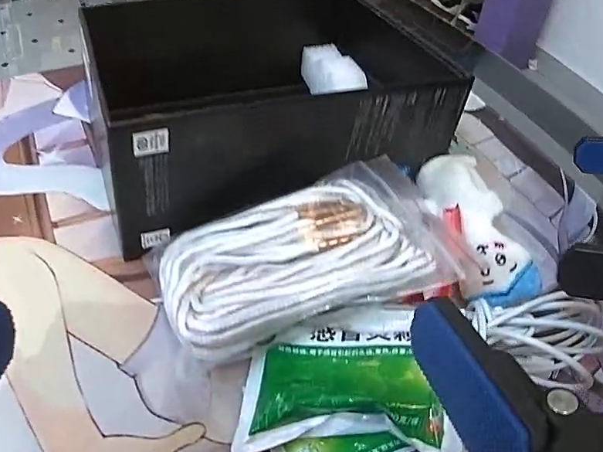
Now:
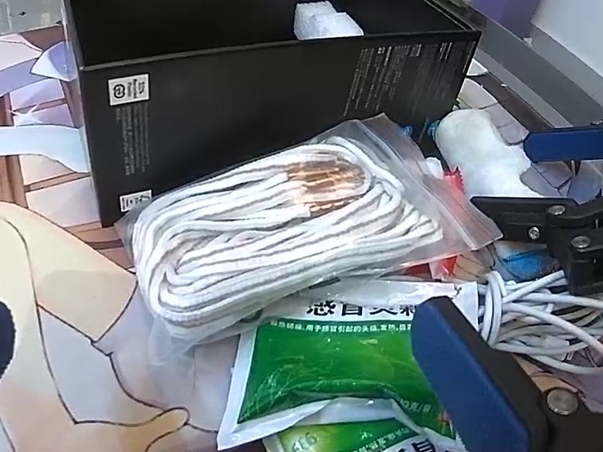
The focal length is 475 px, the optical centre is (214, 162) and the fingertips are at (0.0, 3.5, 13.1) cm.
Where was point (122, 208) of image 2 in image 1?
[143, 244]
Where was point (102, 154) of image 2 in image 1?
[124, 196]
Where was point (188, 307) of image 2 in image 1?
[211, 332]
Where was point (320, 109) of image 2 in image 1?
[326, 153]
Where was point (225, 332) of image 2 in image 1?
[241, 355]
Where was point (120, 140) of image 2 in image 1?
[142, 184]
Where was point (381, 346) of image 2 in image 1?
[376, 367]
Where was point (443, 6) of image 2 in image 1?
[439, 51]
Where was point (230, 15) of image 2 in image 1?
[240, 58]
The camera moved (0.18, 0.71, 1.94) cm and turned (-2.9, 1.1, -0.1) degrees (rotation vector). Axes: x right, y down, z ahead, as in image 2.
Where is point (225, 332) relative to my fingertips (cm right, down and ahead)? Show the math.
Match in image 1: (241, 355)
Lens distortion: small
With the camera's turn undone = (241, 355) rotated by (2.9, -1.1, 0.1) degrees = (231, 327)
Disparity in x = 231 − 225 = 6 px, too small to triangulate
Estimated depth ≈ 14.5 cm
Right of the camera ≈ 0.4 cm
Down from the camera ≈ 5.4 cm
From the fingertips = (right, down, depth) − fingertips = (0.4, 5.4, 14.5) − (0.0, 3.5, 13.1) = (0.4, 1.9, 1.4) cm
Would the fingertips close on that exact spot? no
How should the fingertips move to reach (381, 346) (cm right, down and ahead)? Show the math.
Match in image 1: (376, 367)
Lens distortion: too large to triangulate
Estimated depth ≈ 12.8 cm
Right of the camera ≈ 5.0 cm
Down from the camera ≈ 5.5 cm
From the fingertips = (right, down, depth) − fingertips = (5.0, 5.5, 12.8) − (0.0, 3.5, 13.1) = (5.0, 2.0, -0.3) cm
Would the fingertips close on that exact spot? no
